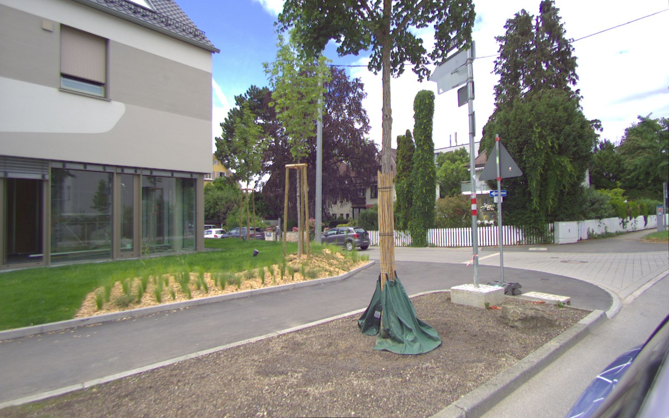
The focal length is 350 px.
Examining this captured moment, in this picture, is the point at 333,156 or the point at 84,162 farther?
the point at 333,156

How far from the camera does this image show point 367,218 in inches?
936

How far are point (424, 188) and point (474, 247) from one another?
4.16 meters

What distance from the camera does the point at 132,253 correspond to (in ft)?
34.4

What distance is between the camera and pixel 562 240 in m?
18.1

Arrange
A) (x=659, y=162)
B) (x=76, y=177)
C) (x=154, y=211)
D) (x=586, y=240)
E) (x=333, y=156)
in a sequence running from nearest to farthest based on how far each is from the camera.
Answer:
(x=76, y=177) < (x=154, y=211) < (x=586, y=240) < (x=659, y=162) < (x=333, y=156)

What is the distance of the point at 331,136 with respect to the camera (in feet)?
113

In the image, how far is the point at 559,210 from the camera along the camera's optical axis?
60.2 feet

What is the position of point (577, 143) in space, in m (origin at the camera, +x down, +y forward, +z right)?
(-2.95, 17.31, 12.40)

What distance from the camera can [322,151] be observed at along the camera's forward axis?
16245 mm

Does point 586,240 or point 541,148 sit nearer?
point 541,148

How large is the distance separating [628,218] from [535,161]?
38.8ft

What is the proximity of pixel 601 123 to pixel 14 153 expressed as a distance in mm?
26814

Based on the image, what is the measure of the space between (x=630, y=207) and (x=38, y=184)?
3273 cm

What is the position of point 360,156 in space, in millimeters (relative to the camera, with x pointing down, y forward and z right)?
(-5014, 36817, 3201)

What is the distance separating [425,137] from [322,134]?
24.3 ft

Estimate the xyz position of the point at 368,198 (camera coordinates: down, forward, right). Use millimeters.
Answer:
(-771, 45079, 5040)

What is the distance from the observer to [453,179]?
58355 millimetres

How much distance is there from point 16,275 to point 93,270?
1.33 m

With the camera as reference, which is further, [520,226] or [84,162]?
[520,226]

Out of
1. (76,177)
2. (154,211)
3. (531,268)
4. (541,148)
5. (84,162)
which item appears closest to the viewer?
(84,162)

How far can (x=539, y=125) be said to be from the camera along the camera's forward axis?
16.7 metres

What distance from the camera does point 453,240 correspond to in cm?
1974
